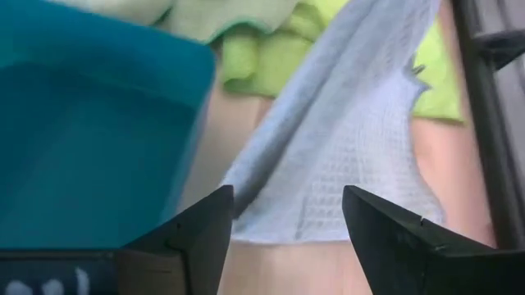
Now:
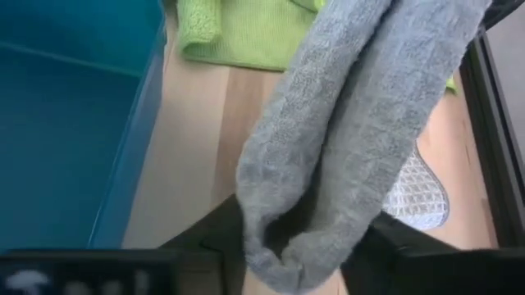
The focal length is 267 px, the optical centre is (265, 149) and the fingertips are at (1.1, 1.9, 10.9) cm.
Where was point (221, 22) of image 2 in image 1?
[256, 62]
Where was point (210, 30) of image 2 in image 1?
[246, 69]
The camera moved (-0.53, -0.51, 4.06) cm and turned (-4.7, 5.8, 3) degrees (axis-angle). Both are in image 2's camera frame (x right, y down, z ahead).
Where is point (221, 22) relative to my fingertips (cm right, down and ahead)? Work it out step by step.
Same point in image 1: (256, 62)
Lens distortion: small
Corrected for the turn = (256, 62) rotated by (4.7, -5.8, -3) degrees = (223, 37)
Shift in y = 37 − 22 = 15 px
Pixels from centre = 37 − 149 = -112 px
Depth = (focal length × move down − pixels from centre × move ahead) ÷ shift = (267 × (-0.51) − (-112) × 4.06) ÷ 15 = (-136.17 − (-454.72)) ÷ 15 = 318.55 ÷ 15 = 21.2 cm
Right of the camera = (x − centre x) × depth ÷ focal length = (221 − 265) × 21.2 ÷ 267 = -3.5 cm
Down from the camera = (y − centre y) × depth ÷ focal length = (22 − 149) × 21.2 ÷ 267 = -10.1 cm
From the fingertips = (right, down, depth) − fingertips = (-3.5, -10.1, 21.2) − (1.1, 1.9, 10.9) = (-4.6, -12.0, 10.3) cm
Would the fingertips close on that exact spot? no
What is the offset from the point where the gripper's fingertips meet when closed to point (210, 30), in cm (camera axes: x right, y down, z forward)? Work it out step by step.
Same point in image 1: (246, 69)
Lens distortion: small
Corrected for the turn = (246, 69) rotated by (4.7, -5.8, -3) degrees = (213, 45)
Shift in y = 45 − 30 = 15 px
Pixels from centre = 45 − 149 = -104 px
Depth = (focal length × move down − pixels from centre × move ahead) ÷ shift = (267 × (-0.51) − (-104) × 4.06) ÷ 15 = (-136.17 − (-422.24)) ÷ 15 = 286.07 ÷ 15 = 19.1 cm
Right of the camera = (x − centre x) × depth ÷ focal length = (210 − 265) × 19.1 ÷ 267 = -3.9 cm
Down from the camera = (y − centre y) × depth ÷ focal length = (30 − 149) × 19.1 ÷ 267 = -8.5 cm
From the fingertips = (right, down, depth) − fingertips = (-3.9, -8.5, 19.1) − (1.1, 1.9, 10.9) = (-5.0, -10.4, 8.2) cm
Would the fingertips close on that exact spot? no
